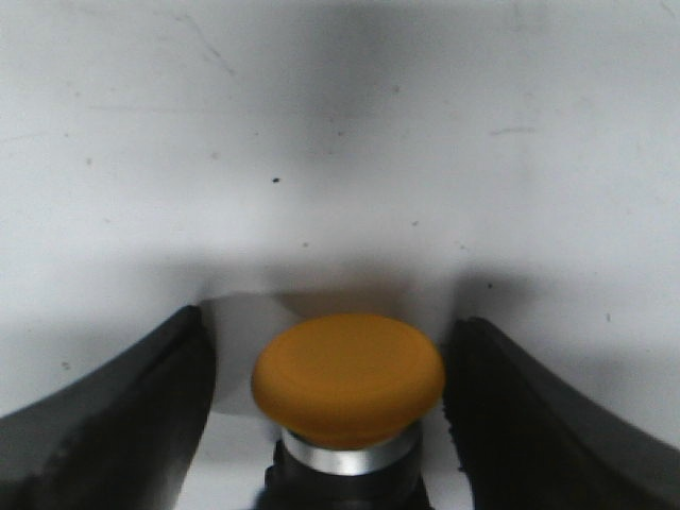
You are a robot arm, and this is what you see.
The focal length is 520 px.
Prompt: From this vantage point, how far off is the point at (519, 222)?
a. 11.5 centimetres
b. 20.0 centimetres
Response: a

Prompt: From this vantage point, how far off is the point at (23, 168)?
a. 19.8 centimetres
b. 5.9 centimetres
c. 3.2 centimetres
d. 10.8 centimetres
Response: d

Prompt: From this vantage point, how far off is the point at (143, 234)?
a. 5.8 centimetres
b. 21.4 centimetres
c. 3.0 centimetres
d. 11.1 centimetres
Response: d

Prompt: From this vantage point, how far off is the point at (658, 253)?
a. 5.6 centimetres
b. 11.8 centimetres
c. 2.6 centimetres
d. 25.0 centimetres
Response: b

Prompt: From this vantage point, how far off is the point at (658, 301)?
a. 21.0 centimetres
b. 12.0 centimetres
Response: b

